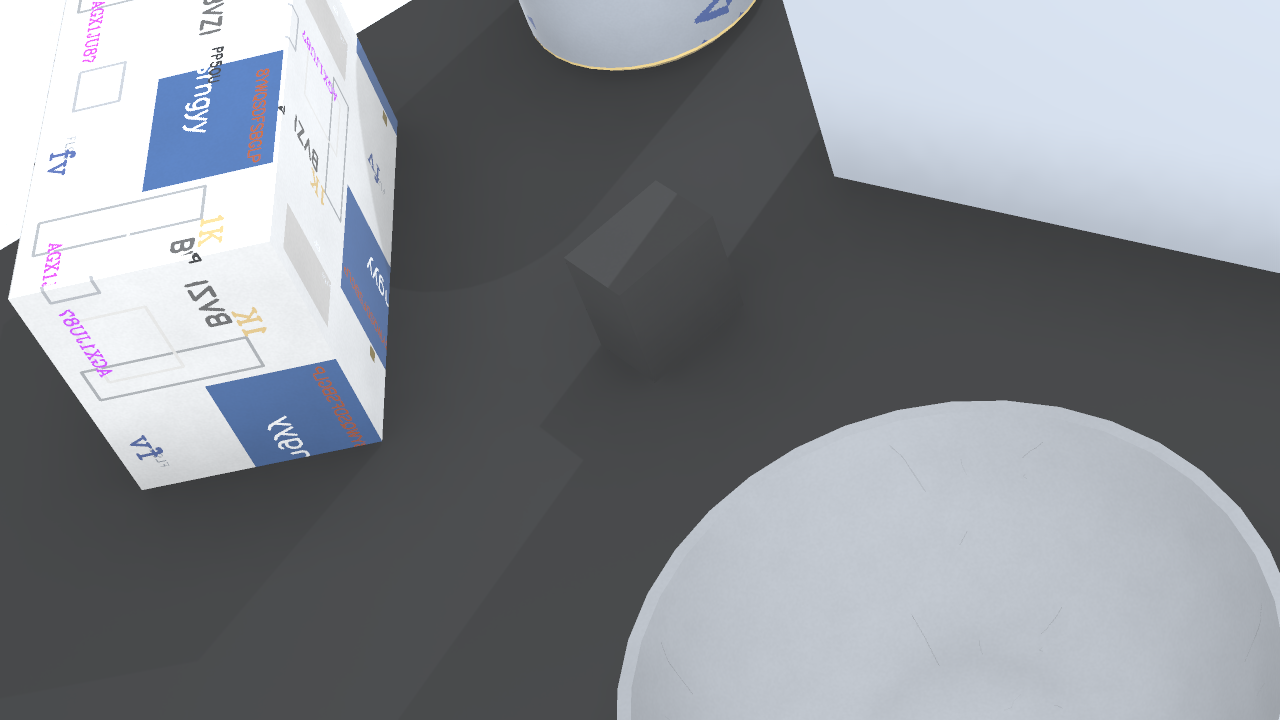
Q: How far back from the lens is the box @ (213, 231)? [millimeters]
A: 561 mm
Q: The point at (1016, 532) — depth? [millimeters]
A: 520 mm
Q: Estimate how far from the lens the point at (621, 450) is. [millimeters]
A: 589 mm
Q: Tell me the distance between the point at (266, 241) and the point at (1016, 532). [millimeters]
A: 185 mm
